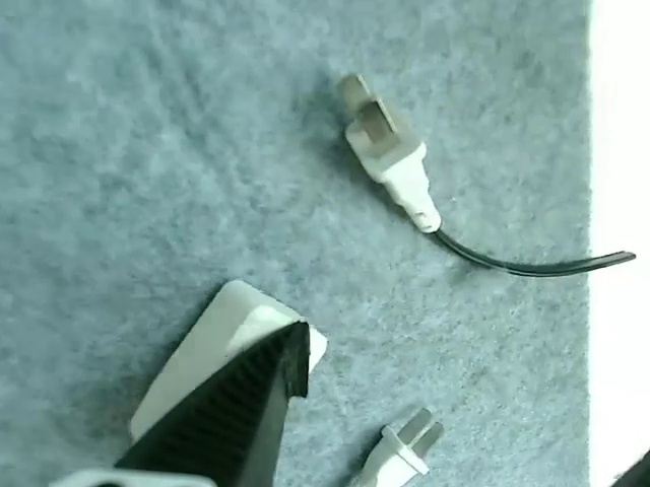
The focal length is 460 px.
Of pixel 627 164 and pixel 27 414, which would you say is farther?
pixel 627 164

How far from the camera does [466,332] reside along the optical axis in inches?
6.65

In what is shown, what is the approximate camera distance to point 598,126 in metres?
0.154

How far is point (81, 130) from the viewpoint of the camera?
9.1cm

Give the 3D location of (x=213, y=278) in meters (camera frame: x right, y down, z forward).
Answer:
(-0.031, 0.009, 0.116)

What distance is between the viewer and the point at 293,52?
0.102 m

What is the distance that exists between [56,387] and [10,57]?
74 mm

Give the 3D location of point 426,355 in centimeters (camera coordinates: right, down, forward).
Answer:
(3.2, 4.0, 16.4)

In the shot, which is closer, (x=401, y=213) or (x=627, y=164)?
(x=401, y=213)

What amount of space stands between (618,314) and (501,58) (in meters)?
0.147

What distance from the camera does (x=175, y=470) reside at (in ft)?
0.254

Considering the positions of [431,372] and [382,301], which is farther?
[431,372]

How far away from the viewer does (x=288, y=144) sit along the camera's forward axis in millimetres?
110

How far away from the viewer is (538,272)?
6.77 inches

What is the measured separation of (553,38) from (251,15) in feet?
0.287

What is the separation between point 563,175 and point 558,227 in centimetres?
2.1

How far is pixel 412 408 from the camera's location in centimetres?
17.4

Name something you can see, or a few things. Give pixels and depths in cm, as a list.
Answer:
- sunlit strip [623,203]: 17.8 cm
- white block [203,344]: 11.1 cm
